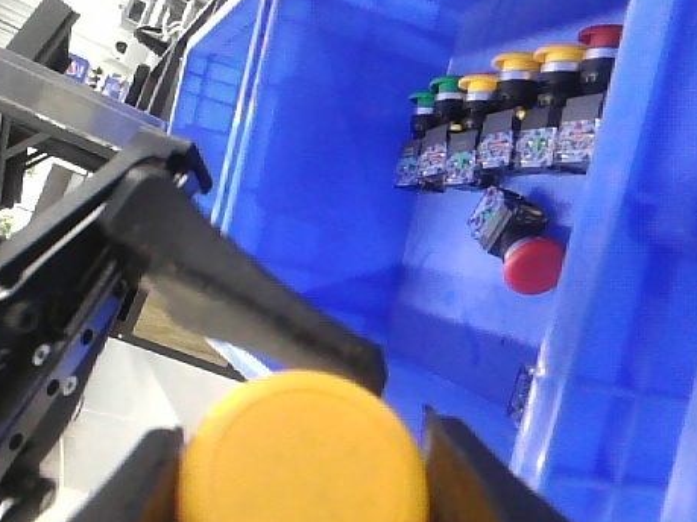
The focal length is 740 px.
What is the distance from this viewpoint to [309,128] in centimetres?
59.3

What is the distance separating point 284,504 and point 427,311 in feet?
1.554

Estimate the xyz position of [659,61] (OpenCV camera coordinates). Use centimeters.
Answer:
(7.5, -4.8, 18.8)

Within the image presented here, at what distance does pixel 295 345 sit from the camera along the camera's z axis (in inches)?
7.35

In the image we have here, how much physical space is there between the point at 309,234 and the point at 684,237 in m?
0.423

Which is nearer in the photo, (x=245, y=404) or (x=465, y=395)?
(x=245, y=404)

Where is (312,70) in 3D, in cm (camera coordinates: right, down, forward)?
(-2.9, -15.0, 59.0)

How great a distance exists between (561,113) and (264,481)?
37.6 cm

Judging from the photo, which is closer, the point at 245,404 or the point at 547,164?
the point at 245,404

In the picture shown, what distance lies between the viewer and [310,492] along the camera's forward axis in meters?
0.096

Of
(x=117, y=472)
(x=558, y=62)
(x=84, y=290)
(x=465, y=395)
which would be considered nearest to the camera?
(x=117, y=472)

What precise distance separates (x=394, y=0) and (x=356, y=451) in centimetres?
56.1

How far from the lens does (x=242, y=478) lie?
96 mm

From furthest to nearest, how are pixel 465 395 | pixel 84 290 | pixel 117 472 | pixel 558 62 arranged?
1. pixel 465 395
2. pixel 558 62
3. pixel 84 290
4. pixel 117 472

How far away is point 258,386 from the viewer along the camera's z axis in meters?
0.102

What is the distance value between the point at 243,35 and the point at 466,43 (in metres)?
0.329

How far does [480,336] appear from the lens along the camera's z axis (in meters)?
0.493

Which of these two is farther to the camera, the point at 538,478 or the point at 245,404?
the point at 538,478

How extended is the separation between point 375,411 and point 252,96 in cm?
50.5

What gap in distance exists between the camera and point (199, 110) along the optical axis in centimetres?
99.4

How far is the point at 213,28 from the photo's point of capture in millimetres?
868

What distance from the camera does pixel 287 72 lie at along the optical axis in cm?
58.3

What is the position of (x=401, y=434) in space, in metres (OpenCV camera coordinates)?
(0.007, 0.024, 0.101)
